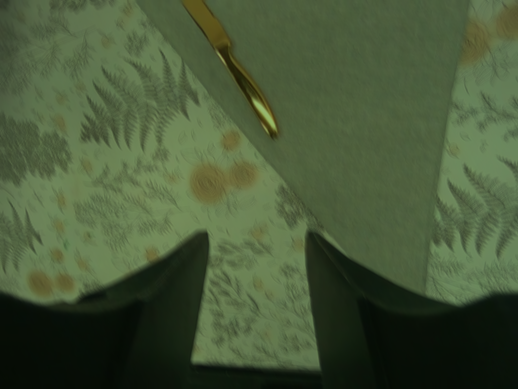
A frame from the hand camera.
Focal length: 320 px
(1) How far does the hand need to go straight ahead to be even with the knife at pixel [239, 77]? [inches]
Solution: about 8.5 inches
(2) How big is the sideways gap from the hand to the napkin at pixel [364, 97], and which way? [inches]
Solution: 4.0 inches to the right
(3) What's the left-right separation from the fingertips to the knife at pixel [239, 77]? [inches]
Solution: 0.8 inches to the left
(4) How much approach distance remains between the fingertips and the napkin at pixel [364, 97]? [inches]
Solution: about 7.4 inches
